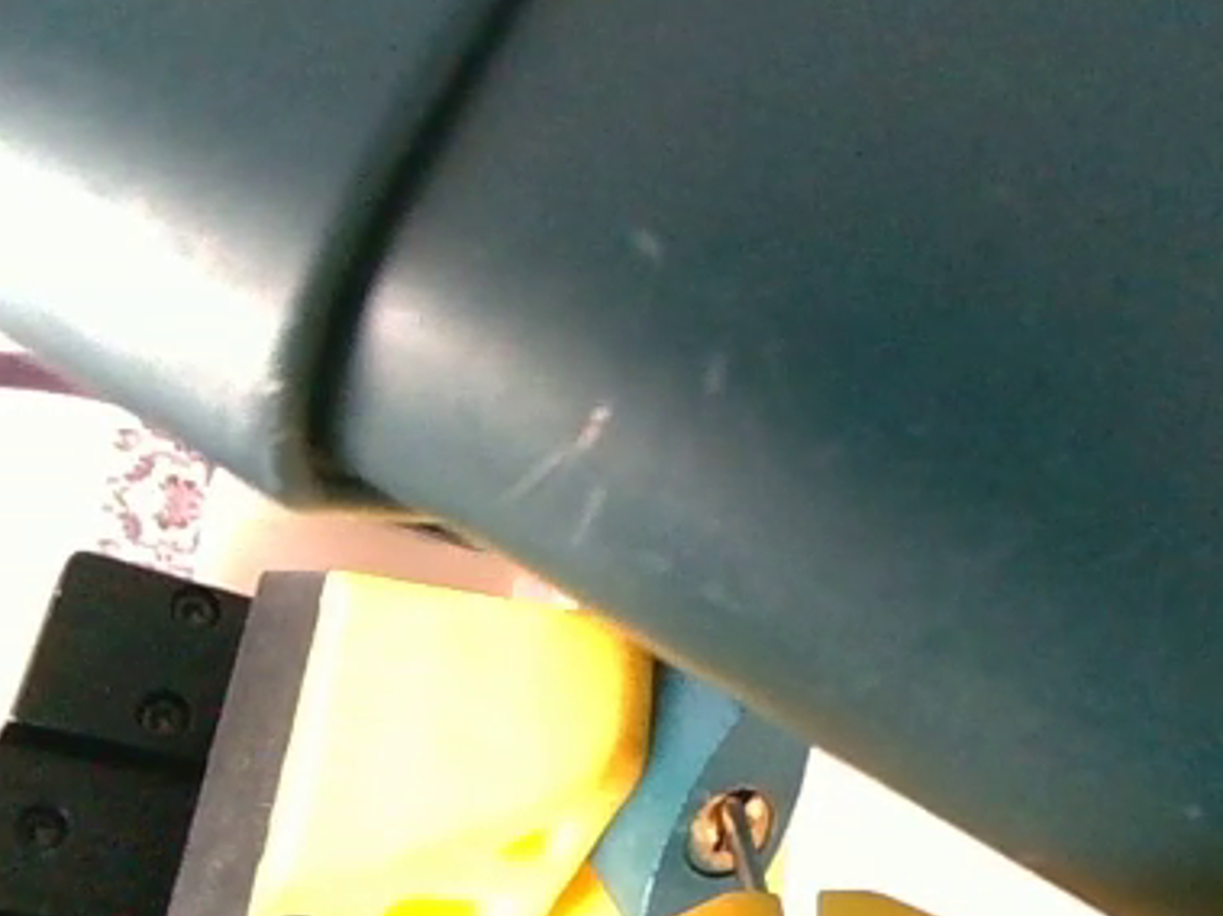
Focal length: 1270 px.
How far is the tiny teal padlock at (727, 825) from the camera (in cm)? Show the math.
True size ≈ 1.5 cm
Edges: (633, 791), (779, 845)
Size in the image = √((779 − 633)² + (845 − 791)²) = 156 px
Depth = focal length × true size ÷ size in the image = 1270 × 1.5 ÷ 156 = 12.2 cm
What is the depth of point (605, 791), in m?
0.113
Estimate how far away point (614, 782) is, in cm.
11.3
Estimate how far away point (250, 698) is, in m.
0.138
